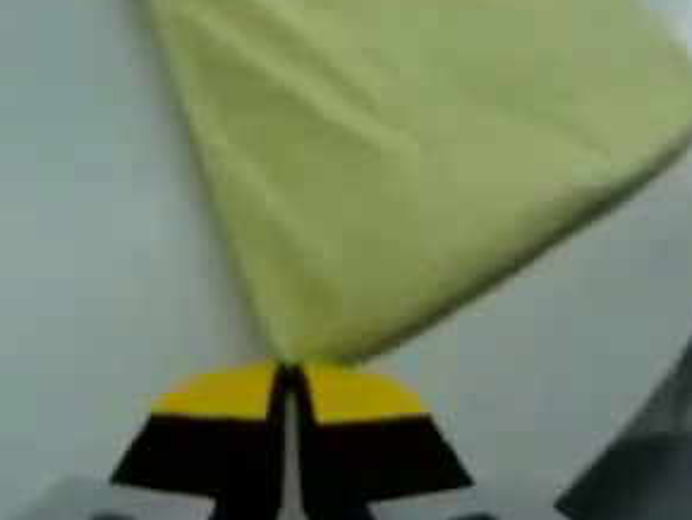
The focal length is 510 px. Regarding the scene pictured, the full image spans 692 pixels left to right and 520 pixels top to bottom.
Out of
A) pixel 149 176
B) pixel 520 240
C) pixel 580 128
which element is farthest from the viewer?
pixel 580 128

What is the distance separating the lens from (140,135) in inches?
5.78

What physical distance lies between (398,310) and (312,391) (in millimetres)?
49

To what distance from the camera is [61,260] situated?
0.125 meters

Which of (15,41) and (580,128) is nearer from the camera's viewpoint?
(15,41)

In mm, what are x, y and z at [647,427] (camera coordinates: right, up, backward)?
(126, -76, -180)

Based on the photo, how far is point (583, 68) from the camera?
245 millimetres

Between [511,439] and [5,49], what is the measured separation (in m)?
0.216

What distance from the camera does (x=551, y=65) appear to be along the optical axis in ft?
0.769

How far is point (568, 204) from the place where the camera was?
0.198 metres

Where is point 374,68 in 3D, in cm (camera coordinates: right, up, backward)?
(1.2, 7.3, -18.7)

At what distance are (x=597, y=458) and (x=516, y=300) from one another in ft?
0.230

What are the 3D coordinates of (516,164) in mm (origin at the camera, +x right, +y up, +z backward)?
(69, 36, -196)

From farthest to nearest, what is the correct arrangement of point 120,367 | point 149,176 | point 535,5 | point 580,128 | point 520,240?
point 535,5 → point 580,128 → point 520,240 → point 149,176 → point 120,367

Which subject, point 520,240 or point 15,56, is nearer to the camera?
point 15,56

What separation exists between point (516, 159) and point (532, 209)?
0.074 ft

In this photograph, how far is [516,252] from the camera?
17.9 centimetres

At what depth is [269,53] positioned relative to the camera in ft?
0.540

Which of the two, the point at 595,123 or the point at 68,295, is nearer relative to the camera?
the point at 68,295

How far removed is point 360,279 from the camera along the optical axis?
0.479ft

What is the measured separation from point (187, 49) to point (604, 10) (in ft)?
0.925

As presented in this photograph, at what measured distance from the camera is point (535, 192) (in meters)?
0.194

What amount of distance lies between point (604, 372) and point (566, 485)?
4.6cm
